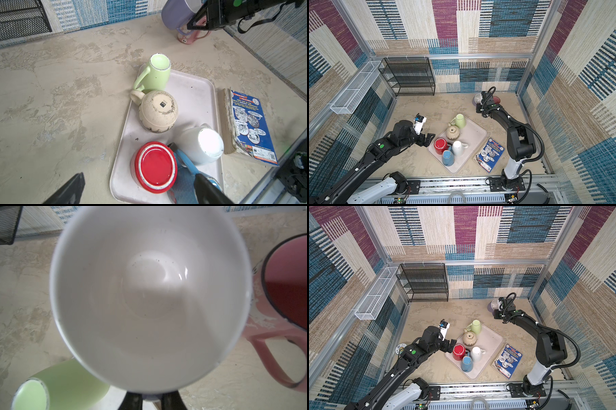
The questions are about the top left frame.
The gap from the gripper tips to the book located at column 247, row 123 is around 40.6 cm.
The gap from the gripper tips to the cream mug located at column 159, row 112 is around 17.4 cm.
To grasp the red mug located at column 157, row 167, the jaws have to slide right.
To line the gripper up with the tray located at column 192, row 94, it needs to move 18.7 cm to the right.
